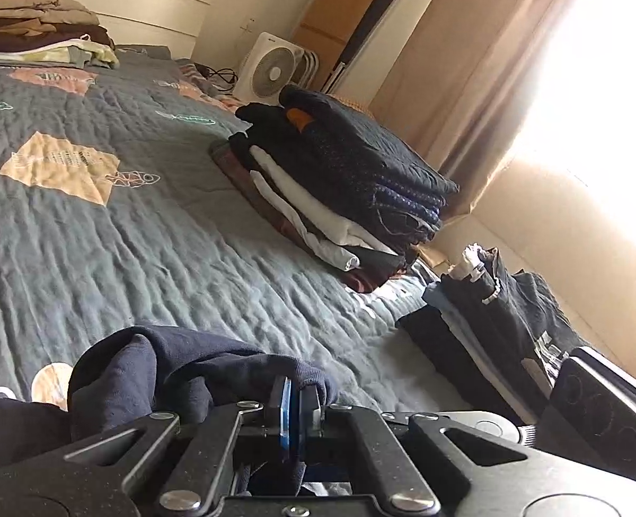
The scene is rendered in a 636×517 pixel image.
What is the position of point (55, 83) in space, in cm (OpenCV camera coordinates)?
(-65.4, -46.4, 77.5)

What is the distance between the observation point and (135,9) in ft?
4.07

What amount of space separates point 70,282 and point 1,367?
13.6 centimetres

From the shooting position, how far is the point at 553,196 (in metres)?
1.28

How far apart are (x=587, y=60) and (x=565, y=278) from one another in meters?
0.83

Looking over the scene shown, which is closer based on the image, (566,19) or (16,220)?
(16,220)

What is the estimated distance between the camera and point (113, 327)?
358 mm

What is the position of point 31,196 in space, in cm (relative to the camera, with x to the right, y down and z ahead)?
(-39.0, -9.4, 43.7)

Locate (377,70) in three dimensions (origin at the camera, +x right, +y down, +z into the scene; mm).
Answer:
(287, -897, 1725)

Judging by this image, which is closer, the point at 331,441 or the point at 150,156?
the point at 331,441

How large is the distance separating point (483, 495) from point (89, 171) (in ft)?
2.19

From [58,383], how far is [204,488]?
30.2cm

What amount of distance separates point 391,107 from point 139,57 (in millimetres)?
1084

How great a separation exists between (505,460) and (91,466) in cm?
8.6

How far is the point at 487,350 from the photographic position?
54.2 centimetres

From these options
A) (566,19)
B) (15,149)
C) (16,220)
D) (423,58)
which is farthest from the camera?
(423,58)

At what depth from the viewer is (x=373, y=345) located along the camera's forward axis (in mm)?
548

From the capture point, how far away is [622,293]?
110.4cm

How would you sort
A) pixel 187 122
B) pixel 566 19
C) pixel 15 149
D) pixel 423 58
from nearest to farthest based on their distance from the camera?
1. pixel 15 149
2. pixel 187 122
3. pixel 566 19
4. pixel 423 58

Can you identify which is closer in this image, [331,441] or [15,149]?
[331,441]

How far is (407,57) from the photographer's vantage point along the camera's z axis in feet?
5.26

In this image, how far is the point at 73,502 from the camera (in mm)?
48

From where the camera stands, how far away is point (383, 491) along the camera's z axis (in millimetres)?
60
